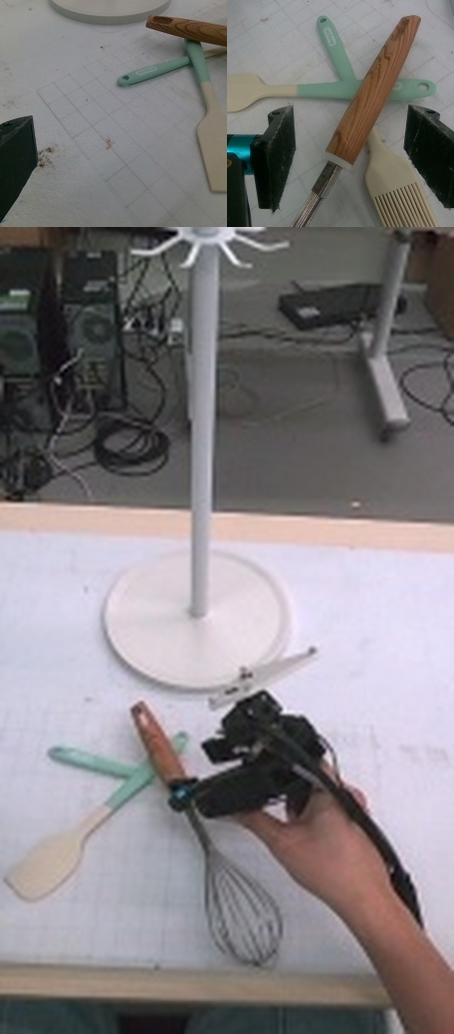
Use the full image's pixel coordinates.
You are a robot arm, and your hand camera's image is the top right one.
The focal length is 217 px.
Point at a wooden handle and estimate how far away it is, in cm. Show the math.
Position in the image: (370, 88)
Edges: (364, 80), (389, 93)
Apparent span = sqrt((389 - 364)^2 + (93 - 80)^2) = 28 px
Real span ≈ 1.9 cm
Distance = focal length * real span / apparent span = 217 * 1.9 / 28 = 14.7 cm
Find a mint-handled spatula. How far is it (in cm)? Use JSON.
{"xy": [234, 92], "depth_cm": 20.6}
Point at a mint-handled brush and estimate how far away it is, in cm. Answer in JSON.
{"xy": [398, 198], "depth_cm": 13.3}
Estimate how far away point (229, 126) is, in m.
0.20
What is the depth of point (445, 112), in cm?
15.6
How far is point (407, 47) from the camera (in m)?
0.15
